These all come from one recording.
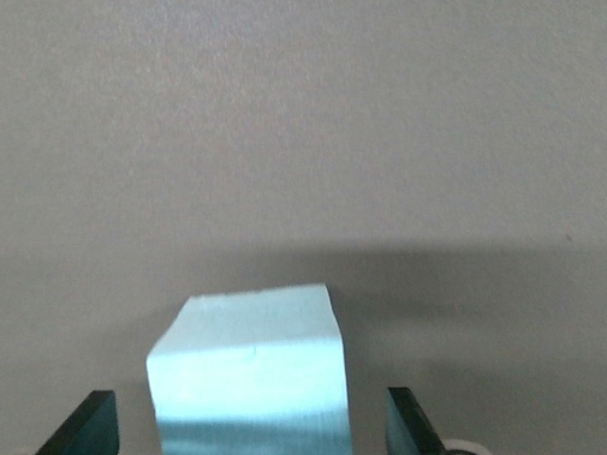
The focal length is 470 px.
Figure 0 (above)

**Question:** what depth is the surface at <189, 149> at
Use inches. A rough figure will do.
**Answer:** 7 in

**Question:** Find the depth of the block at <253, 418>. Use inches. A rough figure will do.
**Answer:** 5 in

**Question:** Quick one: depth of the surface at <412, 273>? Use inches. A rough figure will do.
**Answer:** 8 in

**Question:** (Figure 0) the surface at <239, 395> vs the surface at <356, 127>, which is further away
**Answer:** the surface at <356, 127>

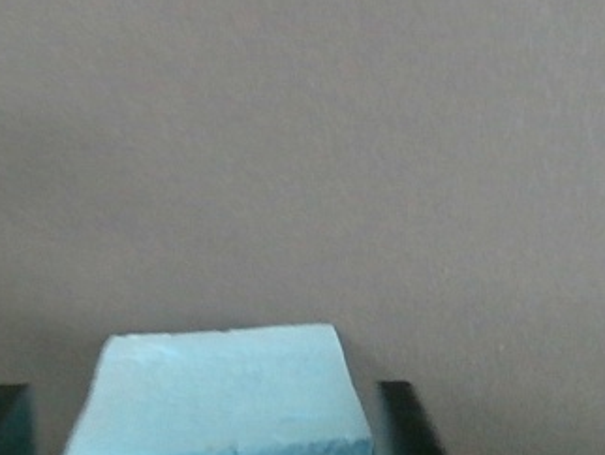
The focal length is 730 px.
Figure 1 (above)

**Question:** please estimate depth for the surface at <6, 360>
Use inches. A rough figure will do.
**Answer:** 8 in

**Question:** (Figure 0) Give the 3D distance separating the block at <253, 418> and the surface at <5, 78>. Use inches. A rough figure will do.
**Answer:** 6 in

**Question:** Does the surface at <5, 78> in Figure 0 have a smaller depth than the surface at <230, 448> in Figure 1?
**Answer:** no

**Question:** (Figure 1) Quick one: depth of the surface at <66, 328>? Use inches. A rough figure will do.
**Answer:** 8 in

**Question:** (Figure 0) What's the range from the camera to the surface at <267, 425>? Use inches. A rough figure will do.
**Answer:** 5 in

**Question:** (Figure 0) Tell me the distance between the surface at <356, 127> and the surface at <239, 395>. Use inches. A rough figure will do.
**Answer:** 4 in

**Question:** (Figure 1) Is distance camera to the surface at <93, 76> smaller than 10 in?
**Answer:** yes

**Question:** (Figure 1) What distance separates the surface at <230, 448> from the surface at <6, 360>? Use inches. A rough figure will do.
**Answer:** 3 in

